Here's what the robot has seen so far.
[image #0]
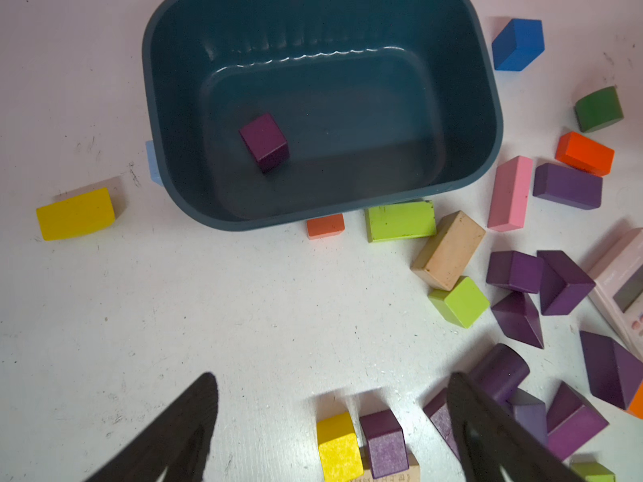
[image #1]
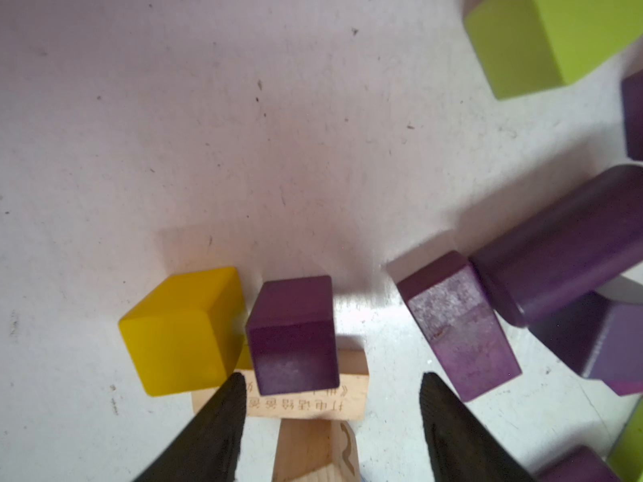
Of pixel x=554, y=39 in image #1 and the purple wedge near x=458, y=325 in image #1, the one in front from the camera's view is pixel x=554, y=39 in image #1.
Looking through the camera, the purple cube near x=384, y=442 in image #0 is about 0.203m away.
